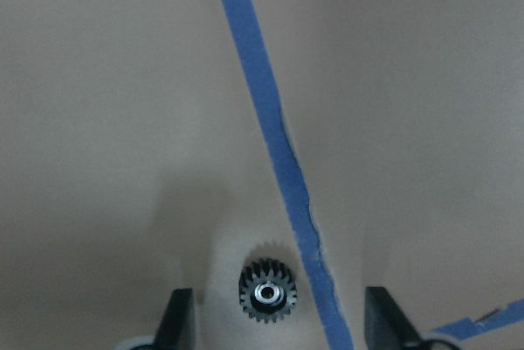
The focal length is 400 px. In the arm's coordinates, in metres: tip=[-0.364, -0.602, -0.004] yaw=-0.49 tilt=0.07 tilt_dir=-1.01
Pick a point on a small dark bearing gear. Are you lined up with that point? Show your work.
Small dark bearing gear: at (266, 283)
Spot straight below the gripper: (278, 306)
Gap right in the picture: about -0.005 m
Gap up in the picture: about 0.011 m
Picture right, in the arm's axes = (cos(yaw), sin(yaw)) = (cos(-0.49), sin(-0.49)) = (0.882, -0.471)
Picture up, in the arm's axes = (-sin(yaw), cos(yaw)) = (0.471, 0.882)
Move = gap right * picture right + gap up * picture up = -0.005 * (0.882, -0.471) + 0.011 * (0.471, 0.882) = (0.001, 0.012) m
Target = tip + move = (-0.364, -0.602) + (0.001, 0.012) = (-0.363, -0.590) m
Distance to move = sqrt(0.001^2 + 0.012^2) = 0.012 m
Lined up (within 0.02 m)? 0.012 < 0.02, so yes
